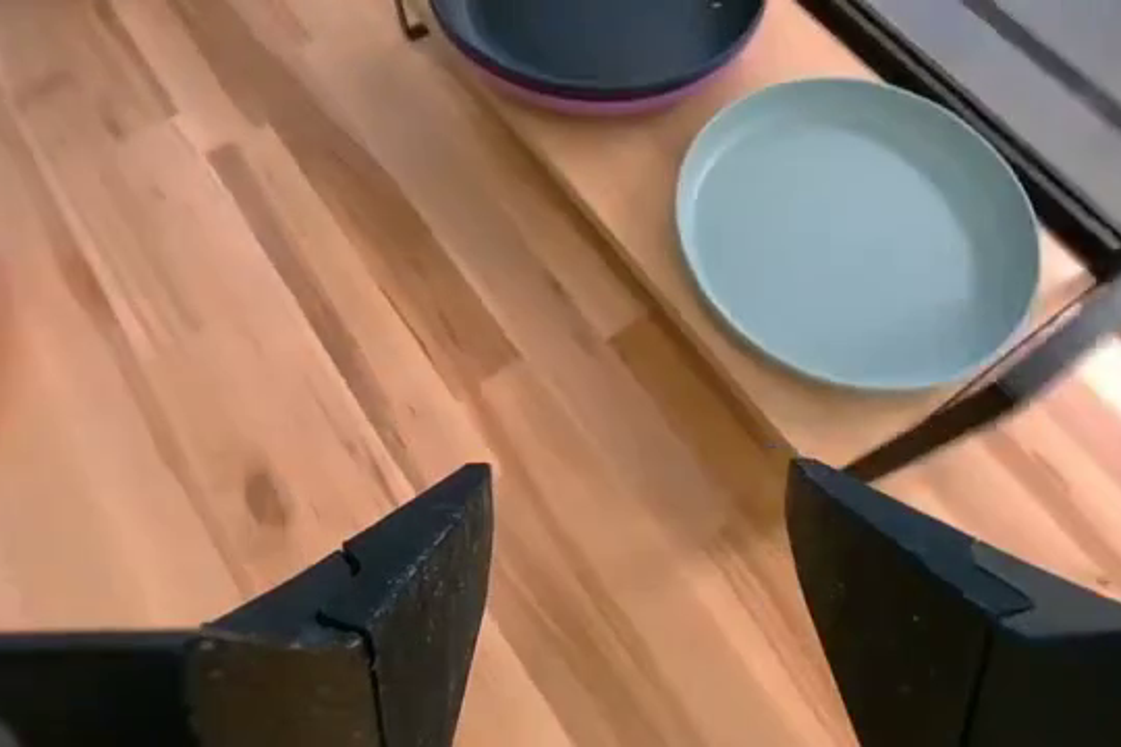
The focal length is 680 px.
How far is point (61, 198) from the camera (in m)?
0.408
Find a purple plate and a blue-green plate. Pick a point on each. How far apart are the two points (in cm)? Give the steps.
Purple plate: at (609, 106), depth ≈ 36.8 cm
Blue-green plate: at (856, 229), depth ≈ 35.9 cm
Gap in the image plane ≈ 14.8 cm
Depth gap = 36.8 - 35.9 = 0.9 cm
Straight-line distance = sqrt(gap in the image plane^2 + depth gap^2) = sqrt(14.8^2 + 0.9^2) = 14.8 cm
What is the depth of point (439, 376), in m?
0.373
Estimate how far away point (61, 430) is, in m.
0.355
